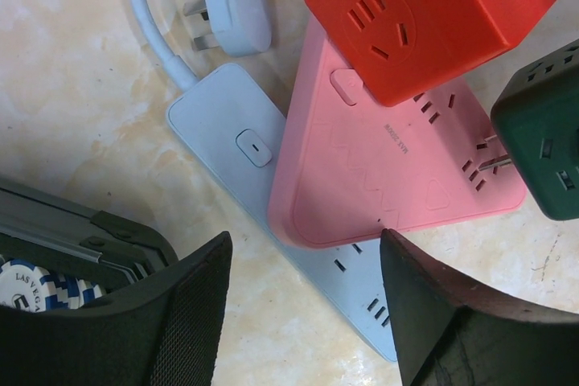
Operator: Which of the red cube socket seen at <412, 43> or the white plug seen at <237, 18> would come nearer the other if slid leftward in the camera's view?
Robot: The red cube socket.
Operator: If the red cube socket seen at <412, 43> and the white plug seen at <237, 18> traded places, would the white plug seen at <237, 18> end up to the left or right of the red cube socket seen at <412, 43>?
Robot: Right.
